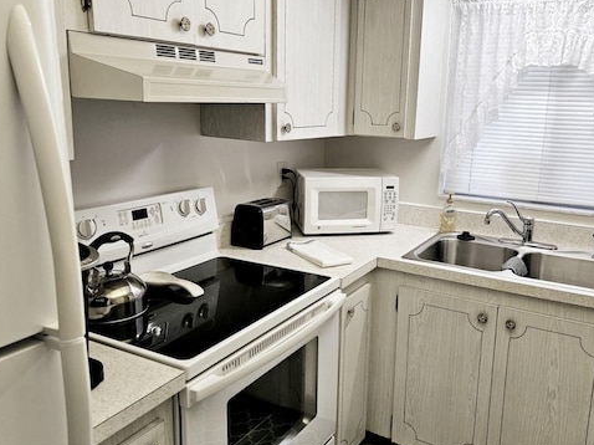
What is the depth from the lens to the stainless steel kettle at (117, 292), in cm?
143.6
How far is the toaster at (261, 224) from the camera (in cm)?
219.3
